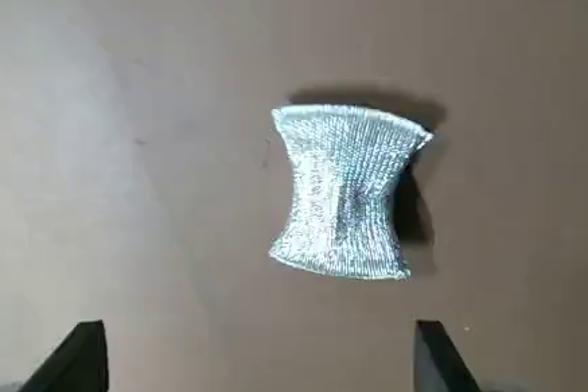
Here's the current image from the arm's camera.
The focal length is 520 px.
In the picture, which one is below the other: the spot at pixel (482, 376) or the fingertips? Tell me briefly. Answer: The spot at pixel (482, 376) appears below the fingertips in the picture.
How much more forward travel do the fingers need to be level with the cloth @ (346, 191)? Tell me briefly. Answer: Something like 18.2 cm.
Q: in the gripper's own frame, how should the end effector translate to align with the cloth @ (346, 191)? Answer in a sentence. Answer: Move 4.2 cm right and 0.3 cm up.
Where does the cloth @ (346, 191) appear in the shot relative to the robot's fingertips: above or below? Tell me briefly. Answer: In the shot, the cloth @ (346, 191) is above the robot's fingertips.
